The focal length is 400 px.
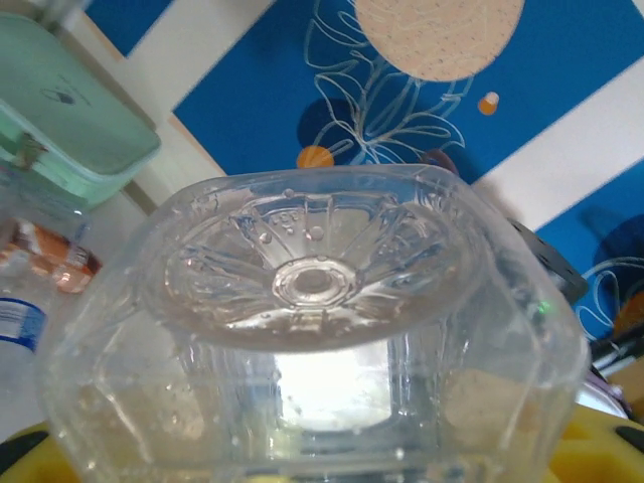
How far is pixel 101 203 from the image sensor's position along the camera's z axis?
587 mm

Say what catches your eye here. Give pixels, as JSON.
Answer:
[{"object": "clear bottle", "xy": [312, 292]}]

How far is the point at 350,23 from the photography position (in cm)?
59.4

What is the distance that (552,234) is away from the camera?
0.639 m

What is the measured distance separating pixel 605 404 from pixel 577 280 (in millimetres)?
235

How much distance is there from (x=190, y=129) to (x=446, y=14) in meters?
0.442

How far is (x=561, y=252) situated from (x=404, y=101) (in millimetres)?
357

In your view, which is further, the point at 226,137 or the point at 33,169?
the point at 226,137

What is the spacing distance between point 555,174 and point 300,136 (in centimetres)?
40.9

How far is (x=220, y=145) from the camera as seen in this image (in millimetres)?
678

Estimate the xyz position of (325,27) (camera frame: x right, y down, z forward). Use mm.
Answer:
(4, -326, 601)

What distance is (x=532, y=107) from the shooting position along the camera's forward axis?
58.9 centimetres

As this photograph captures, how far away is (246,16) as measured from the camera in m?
0.613

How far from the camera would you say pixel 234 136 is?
0.670m

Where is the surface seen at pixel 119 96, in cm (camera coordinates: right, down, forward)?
(-35.2, -25.1, 67.9)

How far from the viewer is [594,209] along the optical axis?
0.619 metres

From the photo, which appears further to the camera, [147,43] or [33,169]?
[147,43]
